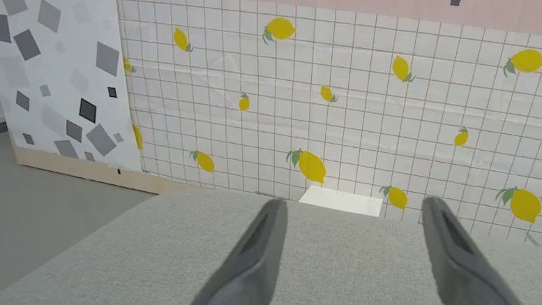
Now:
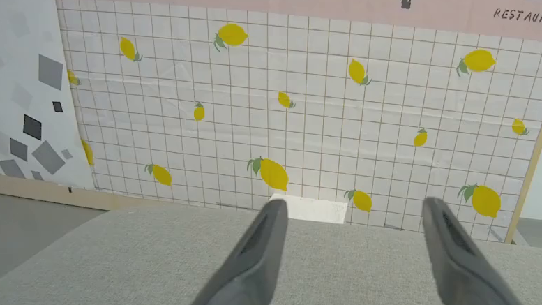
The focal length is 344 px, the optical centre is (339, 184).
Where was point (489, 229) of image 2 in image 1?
[526, 234]
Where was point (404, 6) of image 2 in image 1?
[453, 3]
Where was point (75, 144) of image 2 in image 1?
[126, 129]
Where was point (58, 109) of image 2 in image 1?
[113, 95]
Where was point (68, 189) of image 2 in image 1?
[117, 170]
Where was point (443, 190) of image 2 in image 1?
[481, 192]
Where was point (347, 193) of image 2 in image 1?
[383, 189]
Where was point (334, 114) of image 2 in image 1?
[375, 109]
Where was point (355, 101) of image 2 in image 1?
[397, 98]
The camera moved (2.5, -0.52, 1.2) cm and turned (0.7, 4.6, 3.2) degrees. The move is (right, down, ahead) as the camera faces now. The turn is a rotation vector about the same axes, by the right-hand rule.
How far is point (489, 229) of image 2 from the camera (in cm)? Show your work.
In image 1: (526, 234)
Lens distortion: small
Corrected for the turn = (526, 234) rotated by (-0.7, -4.6, -3.2) degrees = (494, 227)
Shift in x = 494 - 489 = 5 px, too small to triangulate
Depth by eye: about 96.8 cm
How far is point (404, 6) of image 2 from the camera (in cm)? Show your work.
In image 1: (453, 3)
Lens distortion: small
Corrected for the turn = (453, 3) rotated by (-0.7, -4.6, -3.2) degrees = (413, 7)
Shift in x = 413 - 404 = 9 px, too small to triangulate
Depth by eye: about 77.9 cm
